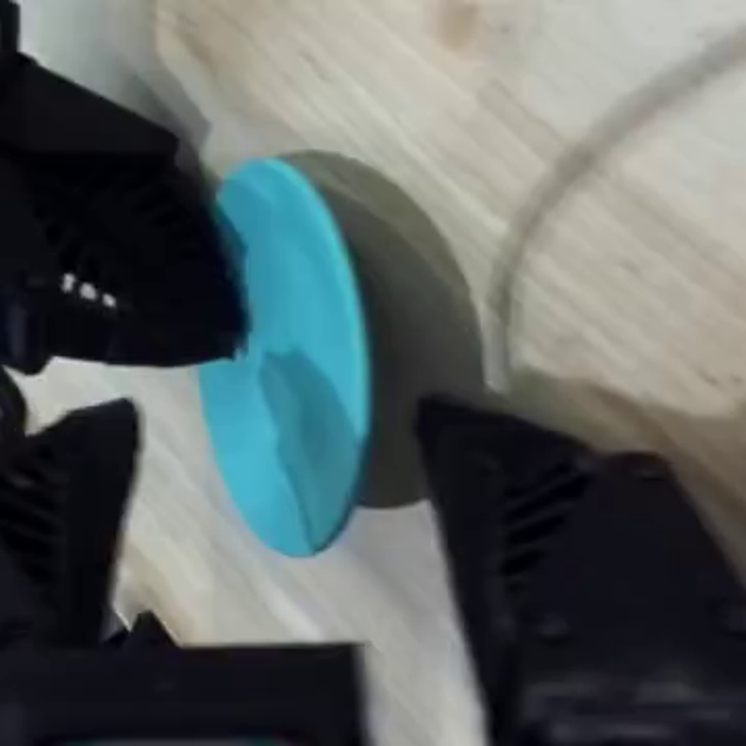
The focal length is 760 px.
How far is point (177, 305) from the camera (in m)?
0.224
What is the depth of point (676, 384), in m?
0.164
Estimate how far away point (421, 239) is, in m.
0.200
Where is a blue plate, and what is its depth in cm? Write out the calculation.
Pixel: (287, 394)
Endpoints: (284, 164), (284, 552)
Apparent span = 552 - 164 = 388 px
Real span ≈ 11.1 cm
Distance from the camera = focal length × real span / apparent span = 760 × 11.1 / 388 = 21.7 cm
